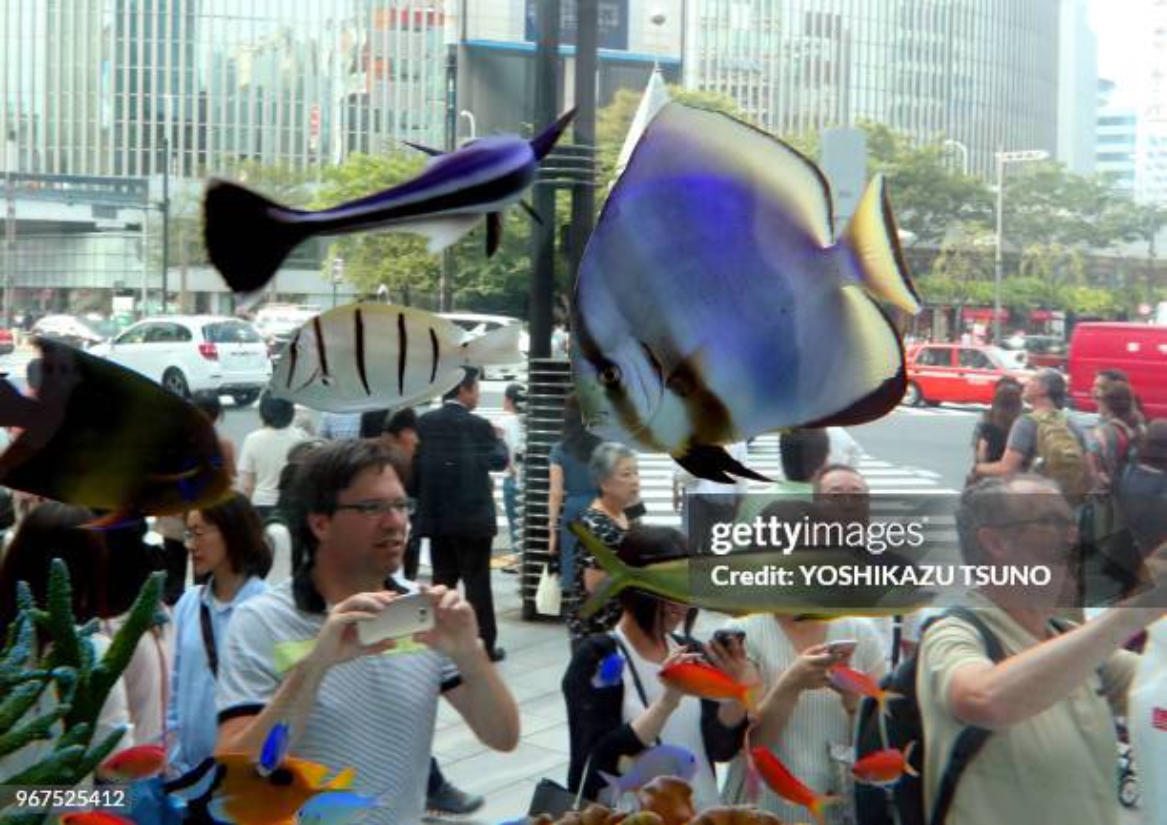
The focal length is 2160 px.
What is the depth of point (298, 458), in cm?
363.3
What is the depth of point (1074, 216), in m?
3.637
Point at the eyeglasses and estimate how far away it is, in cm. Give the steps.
Pixel: (1042, 523)
Endpoints: (992, 524), (1076, 523)
Span in pixels = √((1076 − 992)² + (524 − 523)²) = 84 px
True span ≈ 12.9 cm
Distance from the camera = focal length × true span ÷ span in pixels = 2160 × 12.9 ÷ 84 = 331.7 cm
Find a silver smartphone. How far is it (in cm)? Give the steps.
Pixel: (397, 620)
Endpoints: (357, 635), (431, 604)
Span in pixels = √((431 − 357)² + (635 − 604)²) = 80 px
True span ≈ 12.6 cm
Distance from the camera = focal length × true span ÷ span in pixels = 2160 × 12.6 ÷ 80 = 340.2 cm
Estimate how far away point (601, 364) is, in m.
3.286
